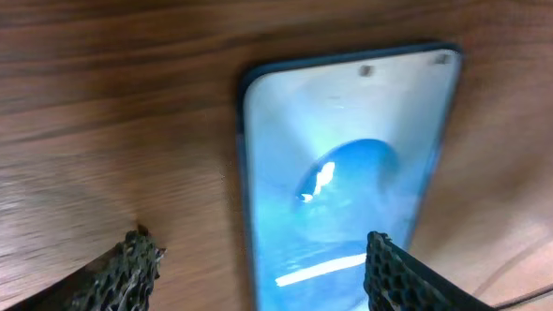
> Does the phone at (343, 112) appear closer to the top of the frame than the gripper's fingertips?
yes
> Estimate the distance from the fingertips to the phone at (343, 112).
4.9 centimeters
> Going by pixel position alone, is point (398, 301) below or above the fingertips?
below
